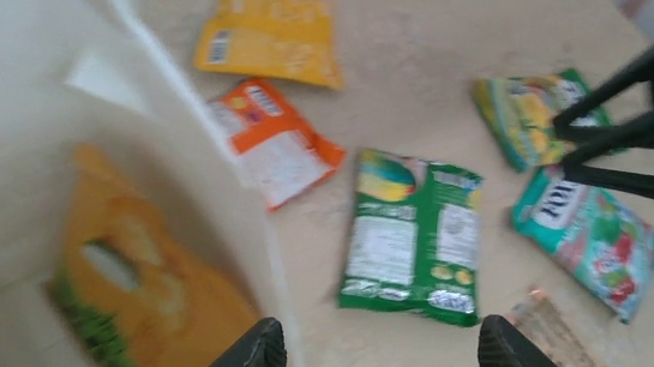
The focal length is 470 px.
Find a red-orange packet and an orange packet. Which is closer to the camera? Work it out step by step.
Red-orange packet: at (285, 155), depth ~ 44.6 cm
Orange packet: at (261, 35), depth ~ 50.5 cm
Depths: 44.6 < 50.5
Answer: red-orange packet
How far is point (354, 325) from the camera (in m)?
0.41
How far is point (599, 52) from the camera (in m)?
0.68
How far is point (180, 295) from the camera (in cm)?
27.1
